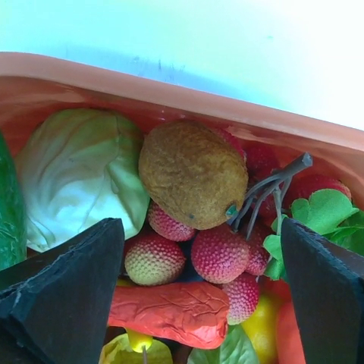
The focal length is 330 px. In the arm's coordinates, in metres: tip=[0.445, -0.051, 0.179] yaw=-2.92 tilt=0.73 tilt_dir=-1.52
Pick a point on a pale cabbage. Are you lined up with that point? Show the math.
Pale cabbage: at (80, 178)
Where the gripper would land if it went straight down: (195, 216)
Error right in the image ≈ -0.060 m
Error up in the image ≈ 0.017 m
Image right, in the arm's axes = (cos(yaw), sin(yaw)) = (cos(-2.92), sin(-2.92)) = (-0.976, -0.220)
Image up, in the arm's axes = (-sin(yaw), cos(yaw)) = (0.220, -0.976)
Move = error right × image right + error up × image up = -0.060 × (-0.976, -0.220) + 0.017 × (0.220, -0.976) = (0.062, -0.003) m
New position = tip + move = (0.445, -0.051) + (0.062, -0.003) = (0.507, -0.054) m
Length of the move = √(0.062² + (-0.003)²) = 0.062 m
Lined up (within 0.02 m)? 0.062 ≥ 0.02, so no
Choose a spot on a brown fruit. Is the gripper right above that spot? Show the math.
Brown fruit: at (193, 174)
Where the gripper would land if it went straight down: (195, 216)
Error right in the image ≈ -0.001 m
Error up in the image ≈ 0.021 m
Image right, in the arm's axes = (cos(yaw), sin(yaw)) = (cos(-2.92), sin(-2.92)) = (-0.976, -0.220)
Image up, in the arm's axes = (-sin(yaw), cos(yaw)) = (0.220, -0.976)
Move = error right × image right + error up × image up = -0.001 × (-0.976, -0.220) + 0.021 × (0.220, -0.976) = (0.006, -0.020) m
New position = tip + move = (0.445, -0.051) + (0.006, -0.020) = (0.451, -0.071) m
Length of the move = √(0.006² + (-0.020)²) = 0.021 m
Lined up (within 0.02 m)? 0.021 ≥ 0.02, so no
